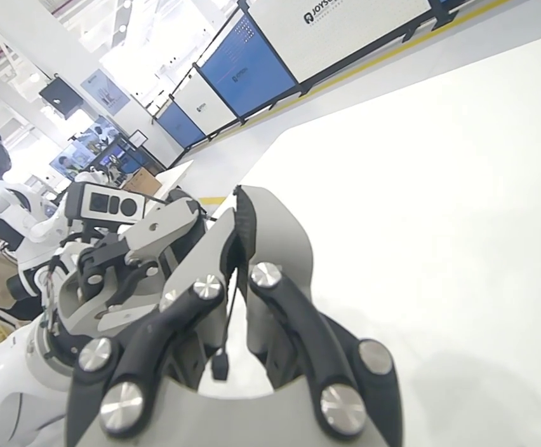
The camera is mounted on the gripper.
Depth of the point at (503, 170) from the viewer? 25.6 cm
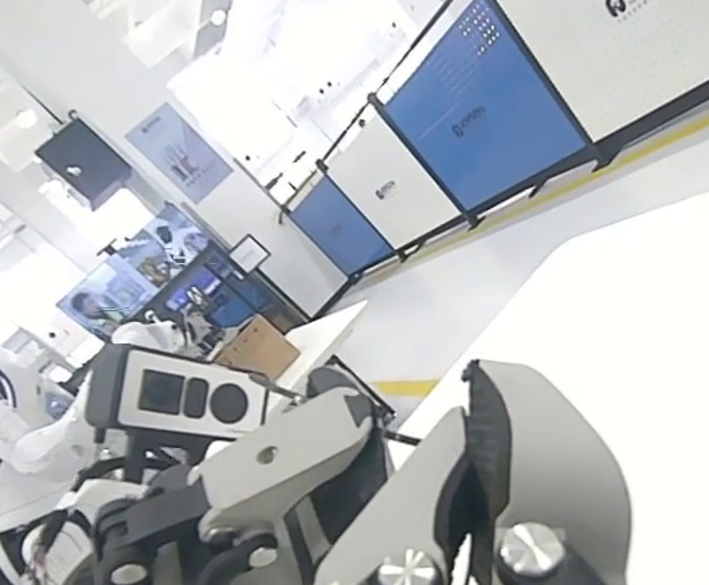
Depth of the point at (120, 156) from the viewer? 434.9 cm
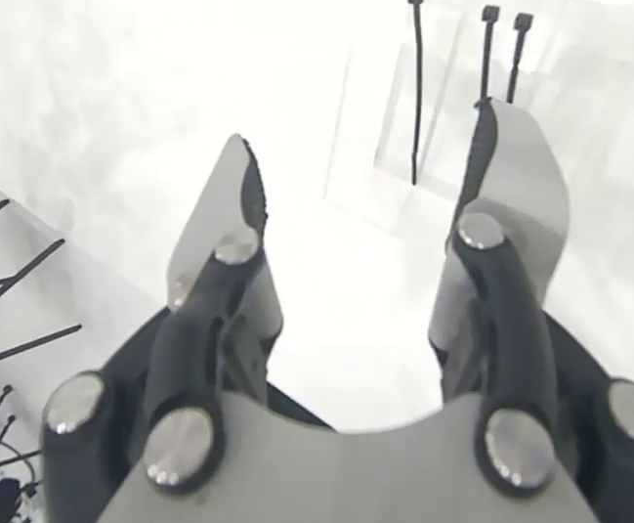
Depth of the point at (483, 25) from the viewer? 14.9 cm
